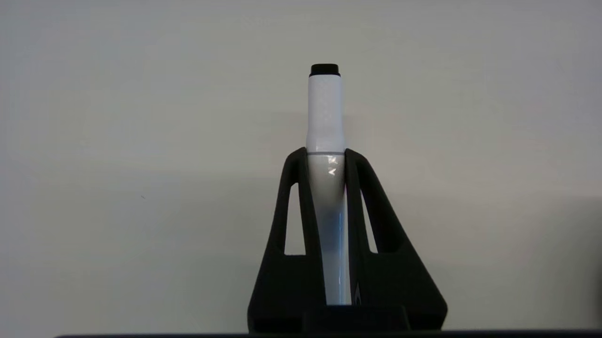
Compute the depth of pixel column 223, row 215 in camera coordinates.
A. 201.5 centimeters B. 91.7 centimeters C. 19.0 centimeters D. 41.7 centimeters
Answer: C. 19.0 centimeters
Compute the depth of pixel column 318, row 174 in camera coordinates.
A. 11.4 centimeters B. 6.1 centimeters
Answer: A. 11.4 centimeters
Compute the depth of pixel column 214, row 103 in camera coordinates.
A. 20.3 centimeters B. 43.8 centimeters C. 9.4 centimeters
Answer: A. 20.3 centimeters
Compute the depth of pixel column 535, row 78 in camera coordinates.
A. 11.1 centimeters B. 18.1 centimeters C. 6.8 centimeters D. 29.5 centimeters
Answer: B. 18.1 centimeters
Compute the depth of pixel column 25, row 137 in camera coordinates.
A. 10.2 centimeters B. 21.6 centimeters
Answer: B. 21.6 centimeters
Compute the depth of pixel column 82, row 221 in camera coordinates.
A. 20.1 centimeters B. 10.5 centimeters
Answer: A. 20.1 centimeters
